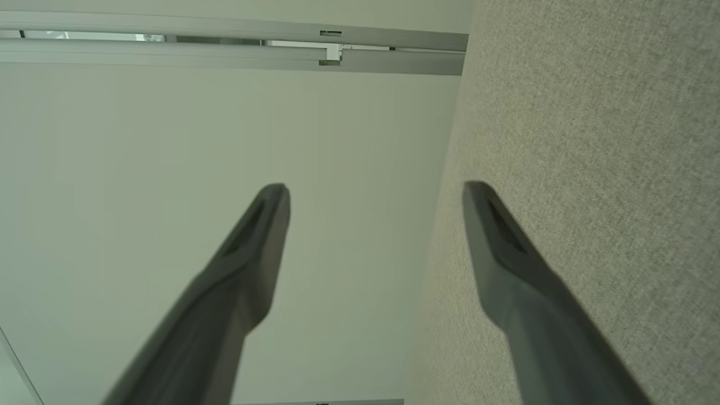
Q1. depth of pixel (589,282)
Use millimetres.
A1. ~198 mm

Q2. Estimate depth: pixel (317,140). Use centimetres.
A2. ~68.3 cm

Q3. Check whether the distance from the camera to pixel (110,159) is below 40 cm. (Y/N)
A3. N

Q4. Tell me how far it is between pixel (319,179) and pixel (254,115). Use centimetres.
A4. ~15.2 cm

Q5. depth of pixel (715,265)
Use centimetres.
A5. ~13.9 cm

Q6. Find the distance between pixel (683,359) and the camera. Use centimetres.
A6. ~15.3 cm

